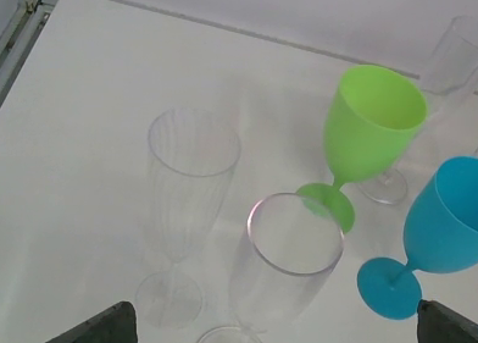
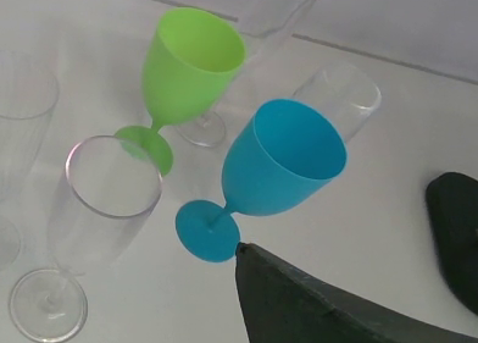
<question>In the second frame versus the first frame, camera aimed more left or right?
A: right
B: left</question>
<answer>A</answer>
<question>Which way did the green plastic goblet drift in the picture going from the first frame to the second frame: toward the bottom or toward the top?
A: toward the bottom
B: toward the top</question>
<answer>B</answer>
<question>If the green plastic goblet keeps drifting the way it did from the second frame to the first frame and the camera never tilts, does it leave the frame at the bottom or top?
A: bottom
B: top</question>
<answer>A</answer>
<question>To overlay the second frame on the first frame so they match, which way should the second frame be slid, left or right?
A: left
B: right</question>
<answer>B</answer>
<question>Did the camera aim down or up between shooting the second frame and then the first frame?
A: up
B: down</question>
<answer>A</answer>
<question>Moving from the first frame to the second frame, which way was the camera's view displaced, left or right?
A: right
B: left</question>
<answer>A</answer>
